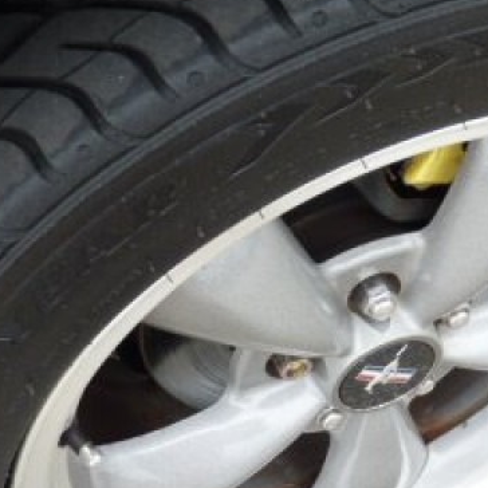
Is the silver alloy wheel at pixel (378, 451) nearer than 84 in to the camera or not? Write 1 for yes and 0 for no.
Answer:
1
Is the wheel center cap at pixel (386, 374) or is the point at (40, 10) the farther one from the camera?
Answer:
the wheel center cap at pixel (386, 374)
How far does the point at (2, 441) lie from the point of view of this shot? Report lengths in inches.
Answer:
42.7 in
Based on this photo, what's the distance between the silver alloy wheel at pixel (378, 451) and the point at (40, 10)? Report lengths in inches.
Answer:
17.1 in
How far from the camera would you say the point at (81, 130) is? Report lengths in inches.
Answer:
38.9 in
